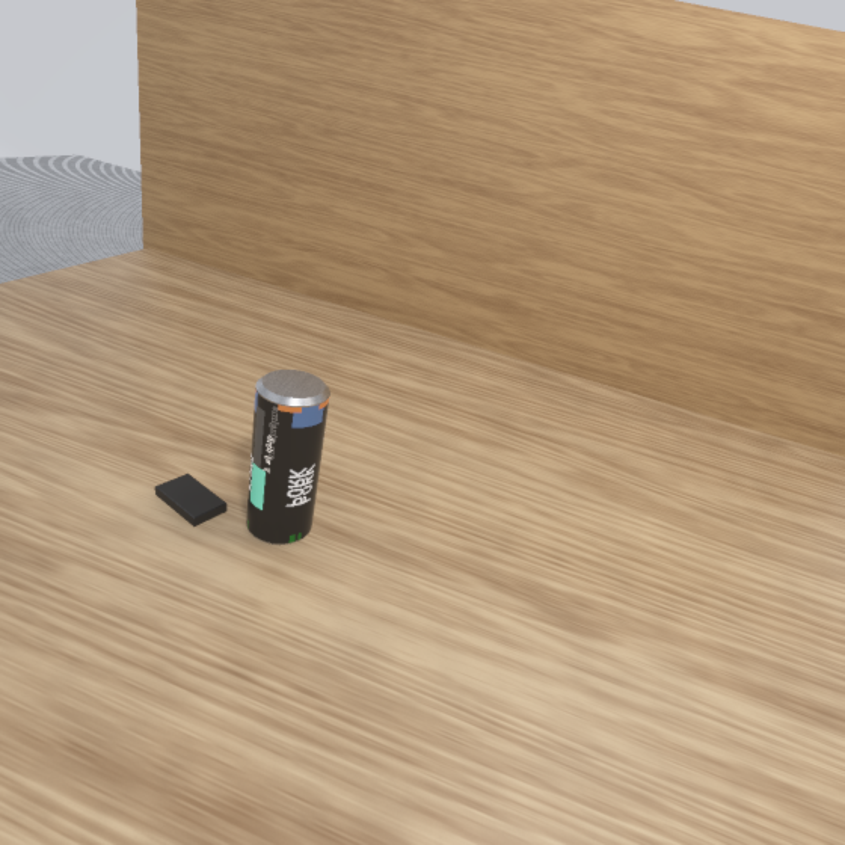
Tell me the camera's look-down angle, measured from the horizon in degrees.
29
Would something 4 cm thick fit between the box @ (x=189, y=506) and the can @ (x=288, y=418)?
No.
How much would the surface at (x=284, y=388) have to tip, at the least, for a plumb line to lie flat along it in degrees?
89
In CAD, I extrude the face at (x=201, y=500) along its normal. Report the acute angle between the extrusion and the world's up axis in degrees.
0
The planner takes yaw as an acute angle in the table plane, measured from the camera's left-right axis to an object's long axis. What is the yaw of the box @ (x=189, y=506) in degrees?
37
